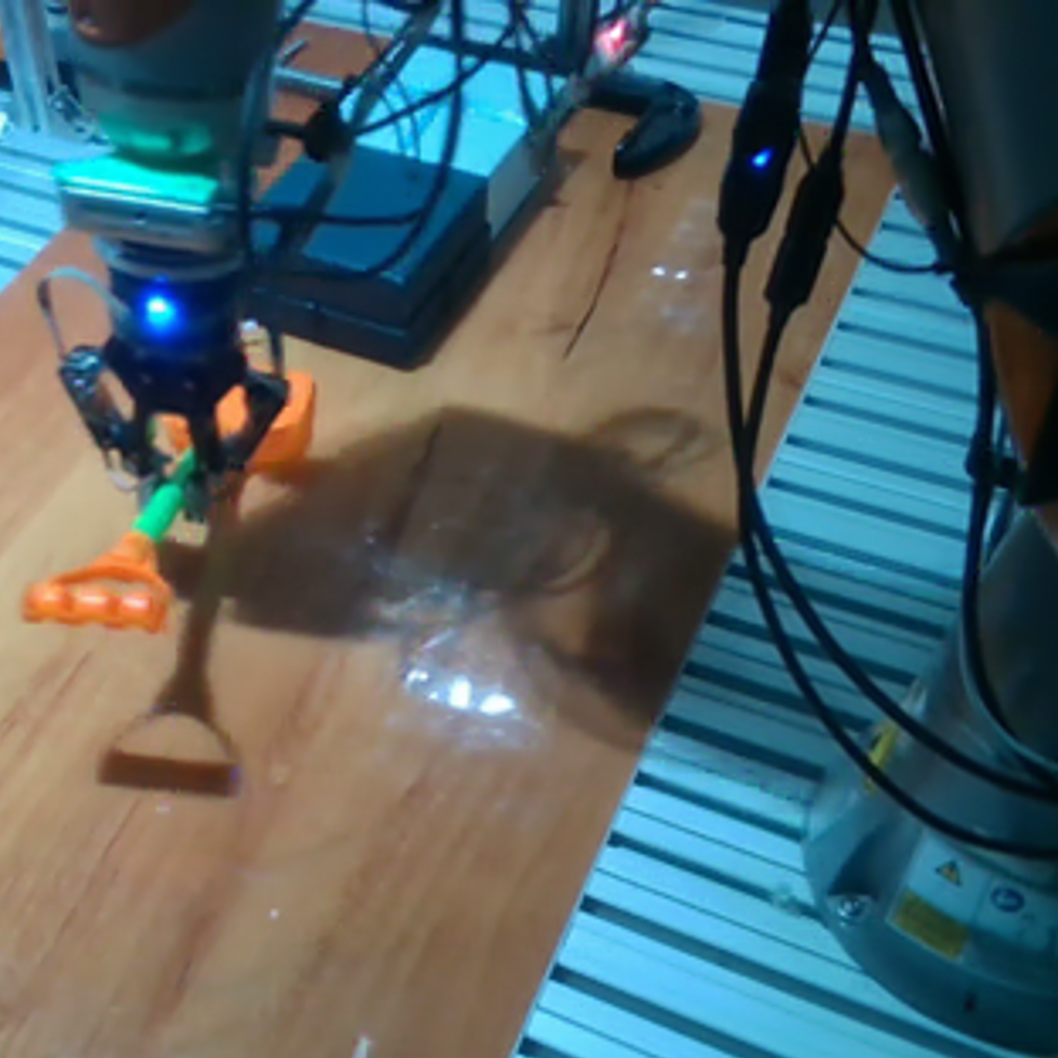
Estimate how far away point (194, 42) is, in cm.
74.2
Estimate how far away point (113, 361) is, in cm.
90.3
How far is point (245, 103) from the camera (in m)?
0.777
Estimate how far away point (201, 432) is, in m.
0.913
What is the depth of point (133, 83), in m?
0.760
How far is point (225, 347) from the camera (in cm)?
87.4
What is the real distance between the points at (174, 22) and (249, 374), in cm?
21.8
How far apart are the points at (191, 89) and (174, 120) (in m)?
0.018
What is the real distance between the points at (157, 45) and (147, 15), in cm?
1.6
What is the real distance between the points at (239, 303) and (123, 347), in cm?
7.6
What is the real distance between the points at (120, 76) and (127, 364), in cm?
18.5
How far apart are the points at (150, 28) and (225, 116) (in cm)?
5.9
